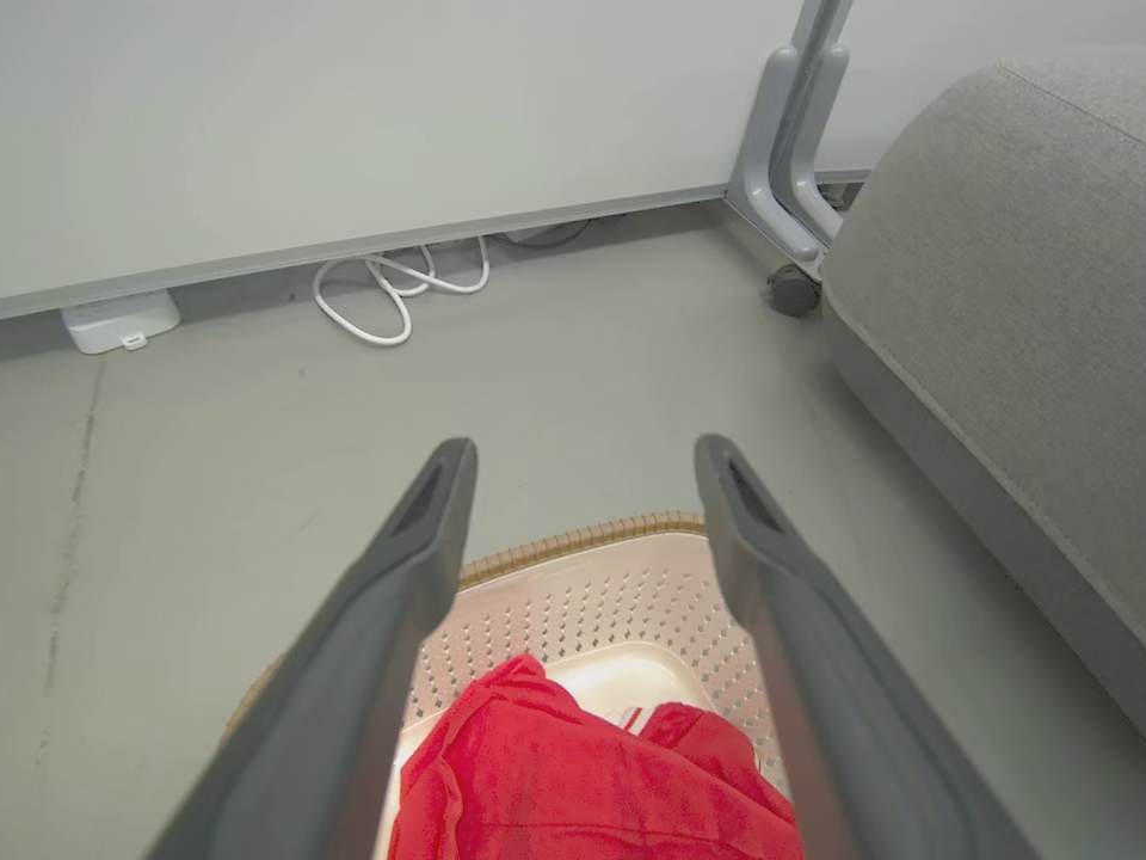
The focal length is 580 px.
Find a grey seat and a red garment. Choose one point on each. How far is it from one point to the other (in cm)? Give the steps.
Grey seat: pixel (1095, 312), depth ≈ 34.6 cm
Red garment: pixel (533, 780), depth ≈ 31.6 cm
Gap across the image ≈ 43.0 cm
Depth gap = 34.6 - 31.6 = 3.0 cm
Total distance = √(gap across the image² + depth gap²) = √(43.0² + 3.0²) = 43.1 cm
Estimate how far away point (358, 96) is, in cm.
49.2
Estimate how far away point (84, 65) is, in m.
0.394
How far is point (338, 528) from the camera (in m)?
0.471
